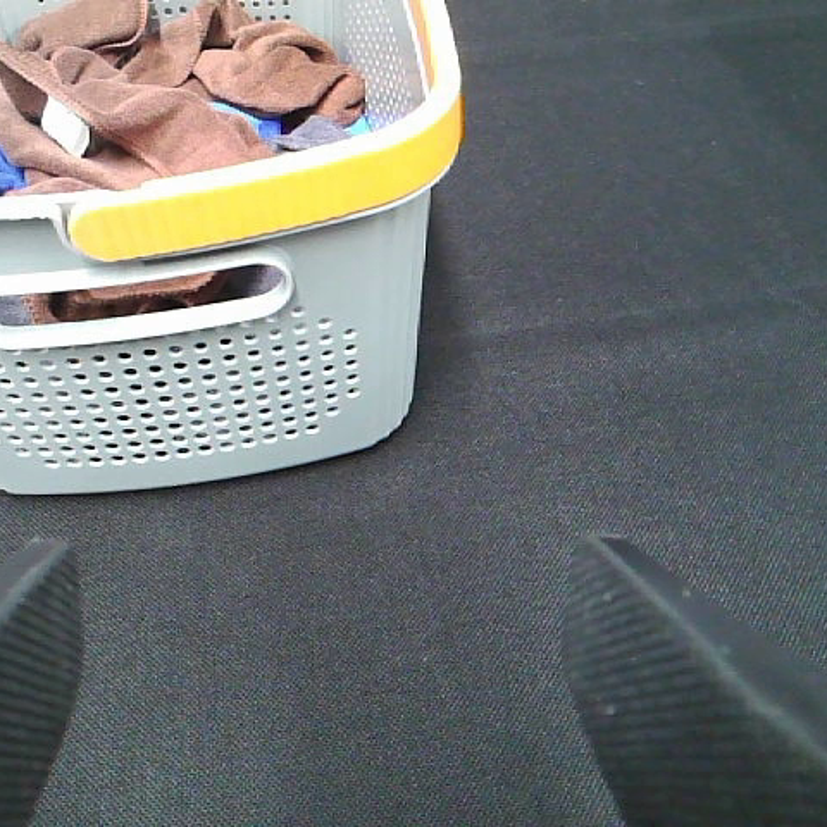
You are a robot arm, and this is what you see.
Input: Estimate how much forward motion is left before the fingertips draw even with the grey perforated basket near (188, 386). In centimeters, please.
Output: 23.6
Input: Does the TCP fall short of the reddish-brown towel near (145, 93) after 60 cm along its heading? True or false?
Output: False.
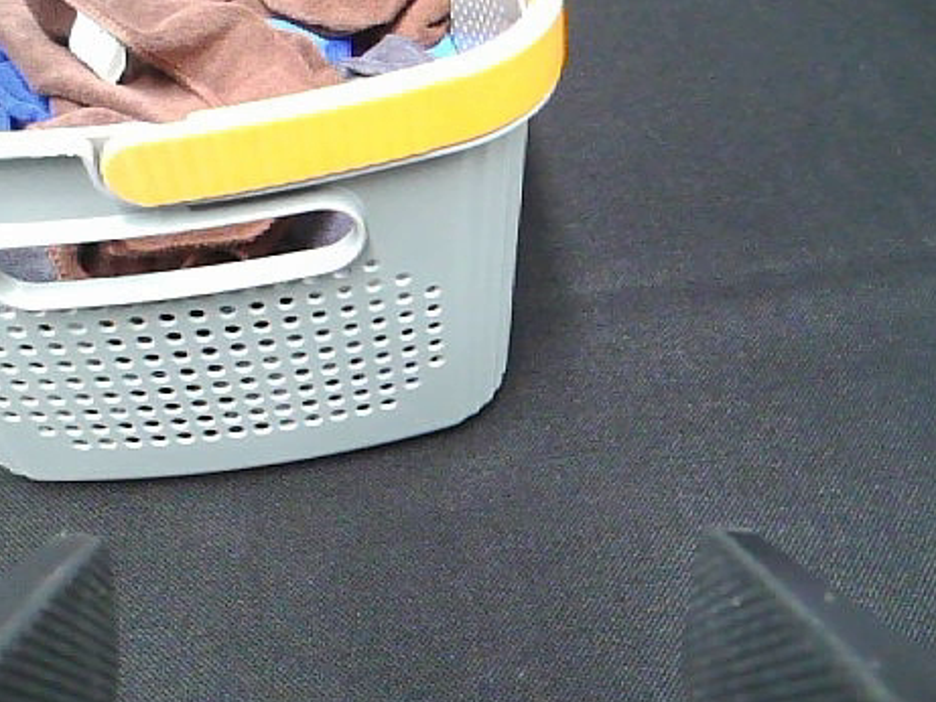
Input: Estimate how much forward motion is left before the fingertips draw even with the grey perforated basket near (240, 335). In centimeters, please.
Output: 23.0
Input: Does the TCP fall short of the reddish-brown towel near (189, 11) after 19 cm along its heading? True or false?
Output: True.
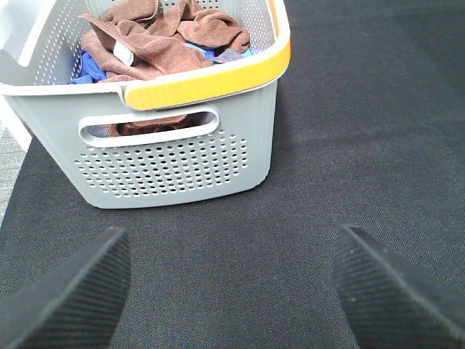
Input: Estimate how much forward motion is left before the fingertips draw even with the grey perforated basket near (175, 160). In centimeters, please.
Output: 23.7
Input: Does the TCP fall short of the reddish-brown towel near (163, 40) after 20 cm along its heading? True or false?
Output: True.
